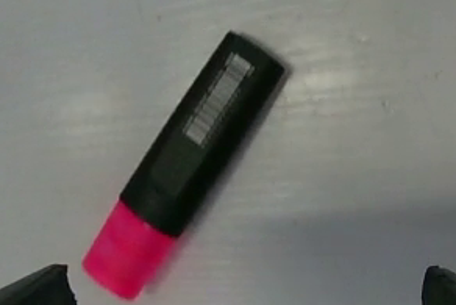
Could a parallel gripper set to 2 inches close around the pink-capped black highlighter at (219, 108)?
A: Yes B: No
A
At what distance from the camera does the pink-capped black highlighter at (219, 108) appear?
A: 3.1 inches B: 1.9 inches C: 5.0 inches D: 8.2 inches
D
Quick one: is the pink cap at (128, 249) under 2 inches wide?
A: Yes B: No
A
Estimate depth: the pink cap at (128, 249).
A: 8.8 inches B: 13.7 inches C: 21.5 inches D: 5.6 inches
A
Along whichever side is longest, how long is the pink-capped black highlighter at (219, 108)?
A: 4.1 inches B: 2.3 inches
A
